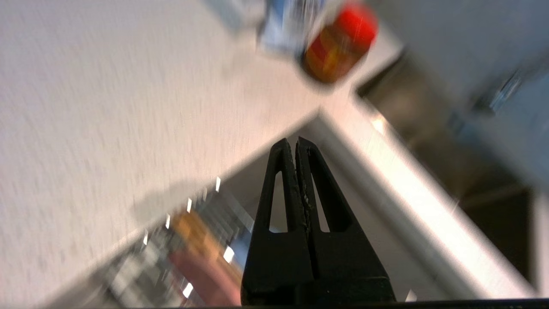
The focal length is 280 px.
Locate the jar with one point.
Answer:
[338,47]

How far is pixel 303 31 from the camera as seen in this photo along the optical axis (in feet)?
1.447

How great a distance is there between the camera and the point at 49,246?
228 mm

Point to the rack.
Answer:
(201, 231)
